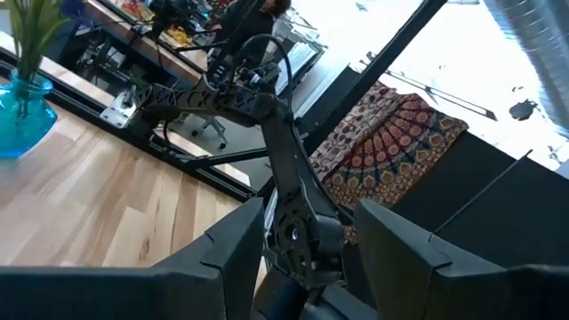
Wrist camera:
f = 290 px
What left/right and up/down correction puts the pale sprig dead ahead of the jaws?
1. left 30 cm, up 10 cm 2. left 30 cm, down 10 cm 3. right 30 cm, up 10 cm 4. right 30 cm, down 10 cm
Answer: 1. left 30 cm, up 10 cm
Along the gripper's forward direction, how far do the fingertips have left to the pale sprig?
1. 27 cm 2. 51 cm
Answer: 1. 27 cm
